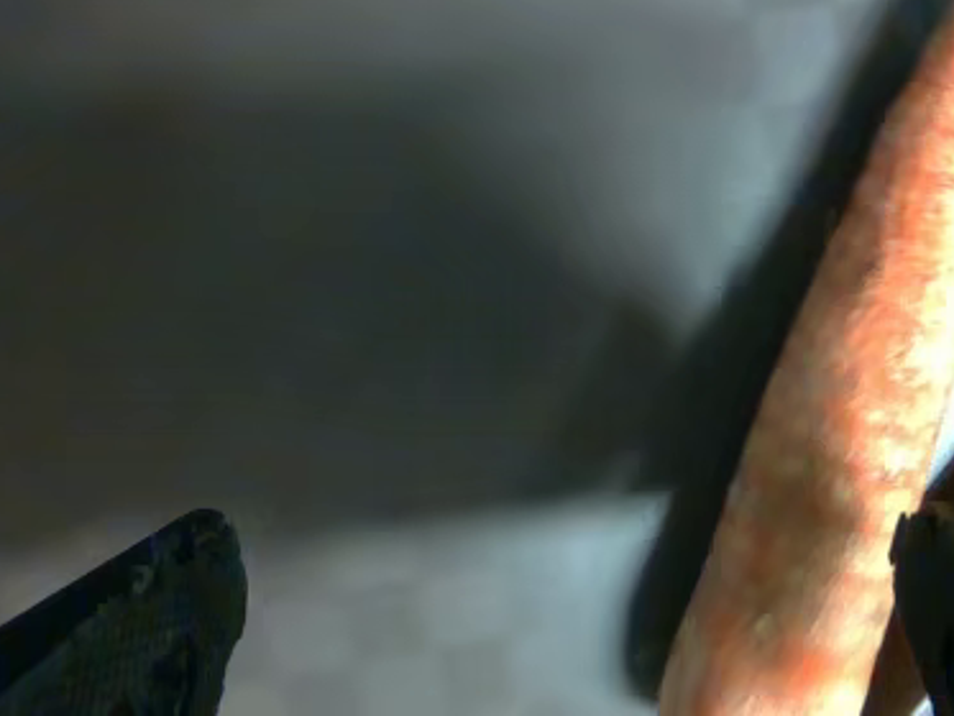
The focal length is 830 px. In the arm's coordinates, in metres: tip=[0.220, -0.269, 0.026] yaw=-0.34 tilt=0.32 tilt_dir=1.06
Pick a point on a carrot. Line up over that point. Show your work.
Carrot: at (781, 627)
Spot straight below the gripper: (544, 445)
Error right in the image ~ 0.030 m
Error up in the image ~ -0.016 m
Image right, in the arm's axes = (cos(yaw), sin(yaw)) = (cos(-0.34), sin(-0.34)) = (0.943, -0.333)
Image up, in the arm's axes = (-sin(yaw), cos(yaw)) = (0.333, 0.943)
Move = error right * image right + error up * image up = 0.030 * (0.943, -0.333) + (-0.016) * (0.333, 0.943) = (0.023, -0.025) m
New position = tip + move = (0.220, -0.269) + (0.023, -0.025) = (0.243, -0.294) m
Distance to move = sqrt(0.023**2 + (-0.025)**2) = 0.034 m
Lined up to begin with (within 0.02 m)? 0.034 >= 0.02, so no
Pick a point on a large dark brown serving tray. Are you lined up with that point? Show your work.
Large dark brown serving tray: at (310, 116)
Spot straight below the gripper: (544, 445)
Error right in the image ~ -0.033 m
Error up in the image ~ 0.050 m
Image right, in the arm's axes = (cos(yaw), sin(yaw)) = (cos(-0.34), sin(-0.34)) = (0.943, -0.333)
Image up, in the arm's axes = (-sin(yaw), cos(yaw)) = (0.333, 0.943)
Move = error right * image right + error up * image up = -0.033 * (0.943, -0.333) + 0.050 * (0.333, 0.943) = (-0.014, 0.058) m
New position = tip + move = (0.220, -0.269) + (-0.014, 0.058) = (0.206, -0.211) m
Distance to move = sqrt((-0.014)**2 + 0.058**2) = 0.060 m
Lined up (within 0.02 m)? 0.060 >= 0.02, so no
